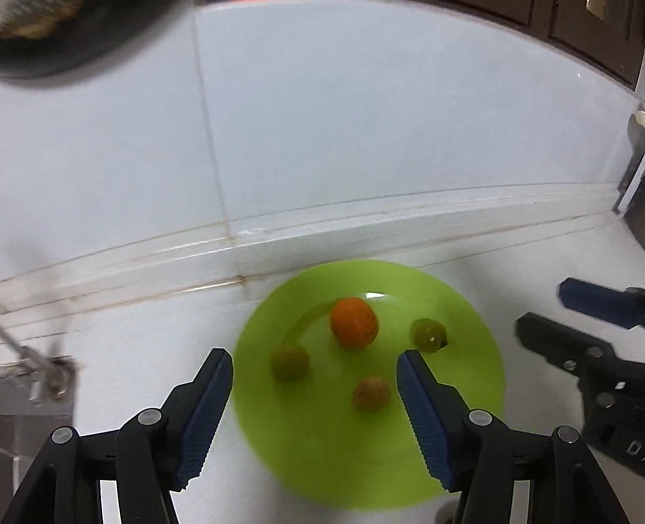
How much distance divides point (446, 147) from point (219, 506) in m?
0.363

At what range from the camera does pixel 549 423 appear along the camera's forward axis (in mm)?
207

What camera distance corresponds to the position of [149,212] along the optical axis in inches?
9.73

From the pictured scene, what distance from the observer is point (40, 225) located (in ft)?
0.687

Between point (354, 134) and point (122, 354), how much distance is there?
28.6 cm

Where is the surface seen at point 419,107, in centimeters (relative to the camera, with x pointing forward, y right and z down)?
(24.7, 8.4, -13.4)

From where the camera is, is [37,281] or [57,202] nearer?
[57,202]

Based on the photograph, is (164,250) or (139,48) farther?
(164,250)

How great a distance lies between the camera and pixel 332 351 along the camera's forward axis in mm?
257

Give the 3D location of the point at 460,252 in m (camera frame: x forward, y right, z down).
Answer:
(0.351, 0.161, -0.012)

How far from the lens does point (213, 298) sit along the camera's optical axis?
29.9cm

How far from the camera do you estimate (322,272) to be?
0.975 feet

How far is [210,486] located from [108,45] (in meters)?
0.306

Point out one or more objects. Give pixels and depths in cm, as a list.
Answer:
- brownish fruit [370, 392]: 21.3 cm
- orange fruit [353, 322]: 23.9 cm
- lime green plate [471, 375]: 23.4 cm

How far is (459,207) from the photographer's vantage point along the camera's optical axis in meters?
0.337

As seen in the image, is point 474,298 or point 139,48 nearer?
point 139,48

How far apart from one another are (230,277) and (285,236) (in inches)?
2.75

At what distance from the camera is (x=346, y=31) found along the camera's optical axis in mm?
187
